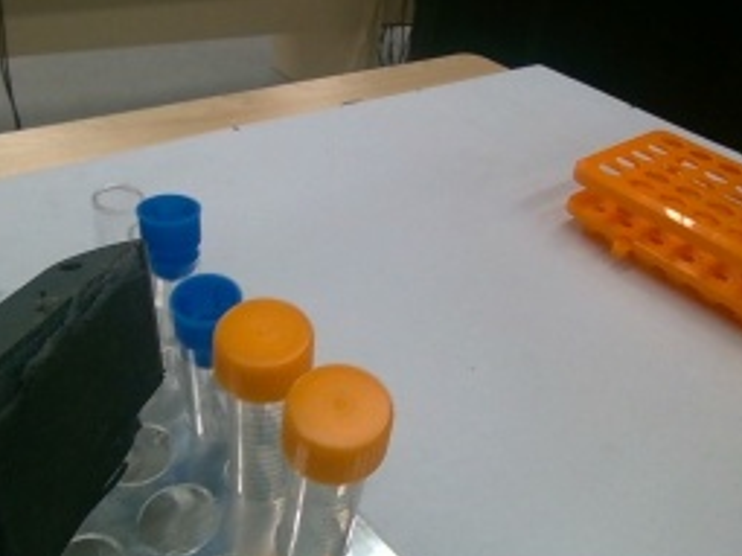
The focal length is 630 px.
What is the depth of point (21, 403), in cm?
6.0
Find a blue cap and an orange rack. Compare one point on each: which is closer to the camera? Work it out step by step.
Blue cap: at (167, 213), depth ≈ 16.5 cm
Orange rack: at (691, 213), depth ≈ 38.0 cm
Compare the depths: 16.5 < 38.0
Closer: blue cap
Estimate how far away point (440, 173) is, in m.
0.481
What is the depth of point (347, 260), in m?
0.375
